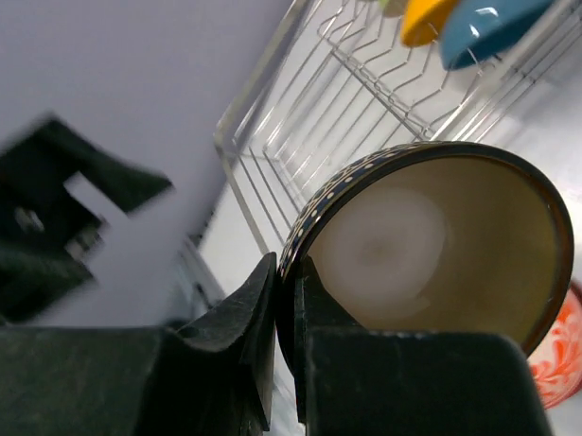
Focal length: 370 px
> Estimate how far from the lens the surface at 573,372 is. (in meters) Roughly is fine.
0.25 meters
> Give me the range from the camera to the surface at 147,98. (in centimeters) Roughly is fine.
64 centimeters
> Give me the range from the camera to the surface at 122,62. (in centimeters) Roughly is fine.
59 centimeters
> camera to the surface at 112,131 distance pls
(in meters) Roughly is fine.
0.64 meters
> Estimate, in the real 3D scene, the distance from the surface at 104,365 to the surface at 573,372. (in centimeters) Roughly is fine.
31 centimeters
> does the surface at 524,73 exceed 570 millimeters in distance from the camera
no
